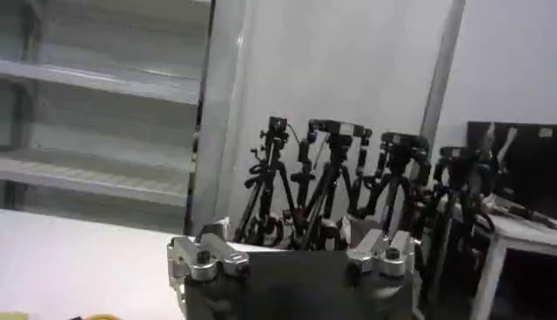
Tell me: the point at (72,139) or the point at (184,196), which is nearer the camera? point at (184,196)
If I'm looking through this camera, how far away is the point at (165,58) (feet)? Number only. 4.5
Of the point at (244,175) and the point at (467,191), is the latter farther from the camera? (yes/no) No.
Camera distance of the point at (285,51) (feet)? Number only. 5.0
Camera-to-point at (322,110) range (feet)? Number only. 5.2
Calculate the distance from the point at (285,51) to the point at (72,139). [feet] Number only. 3.8
